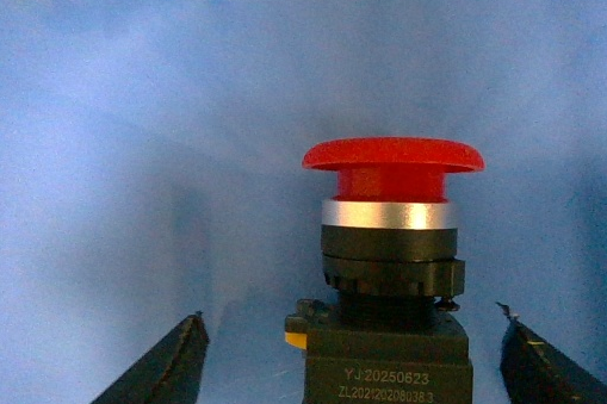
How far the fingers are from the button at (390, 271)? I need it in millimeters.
Approximately 17 mm.
